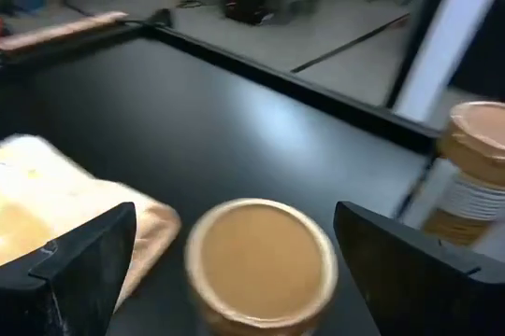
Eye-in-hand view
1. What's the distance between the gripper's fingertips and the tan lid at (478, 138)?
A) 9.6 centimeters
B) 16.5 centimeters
B)
